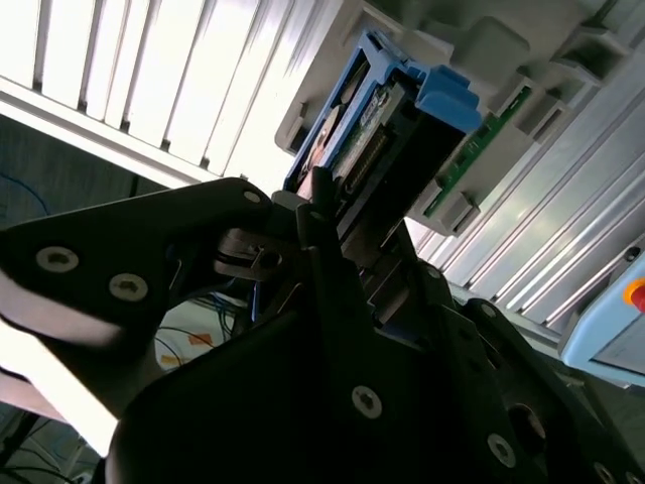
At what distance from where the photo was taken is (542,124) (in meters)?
0.327

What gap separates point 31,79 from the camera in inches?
13.89

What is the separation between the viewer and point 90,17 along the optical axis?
32.5 centimetres

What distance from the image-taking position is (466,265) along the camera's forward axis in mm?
442

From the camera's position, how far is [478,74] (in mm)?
202

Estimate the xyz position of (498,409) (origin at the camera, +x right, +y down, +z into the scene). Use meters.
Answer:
(0.035, 0.034, 0.078)

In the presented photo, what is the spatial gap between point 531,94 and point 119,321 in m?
0.369

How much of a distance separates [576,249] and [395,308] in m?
0.390

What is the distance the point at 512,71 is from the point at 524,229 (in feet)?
0.832

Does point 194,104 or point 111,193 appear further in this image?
point 111,193

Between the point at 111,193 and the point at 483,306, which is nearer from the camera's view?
the point at 483,306

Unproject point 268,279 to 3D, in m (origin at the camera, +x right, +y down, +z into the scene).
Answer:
(-0.015, 0.012, 0.116)

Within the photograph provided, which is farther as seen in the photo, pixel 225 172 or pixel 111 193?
pixel 111 193

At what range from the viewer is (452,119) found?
0.116 meters

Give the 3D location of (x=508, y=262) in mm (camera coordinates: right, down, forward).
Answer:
(206, 25, 437)

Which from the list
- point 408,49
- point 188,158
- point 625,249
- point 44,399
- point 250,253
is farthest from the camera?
point 625,249

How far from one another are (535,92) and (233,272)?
332 millimetres

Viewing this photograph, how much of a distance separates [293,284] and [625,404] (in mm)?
2433

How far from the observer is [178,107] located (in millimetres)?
363

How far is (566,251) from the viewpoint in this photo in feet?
1.403

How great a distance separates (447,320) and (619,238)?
42.6cm

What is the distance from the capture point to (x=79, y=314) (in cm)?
6.4

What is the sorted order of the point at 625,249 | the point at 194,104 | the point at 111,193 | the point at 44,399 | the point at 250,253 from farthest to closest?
1. the point at 111,193
2. the point at 625,249
3. the point at 194,104
4. the point at 250,253
5. the point at 44,399
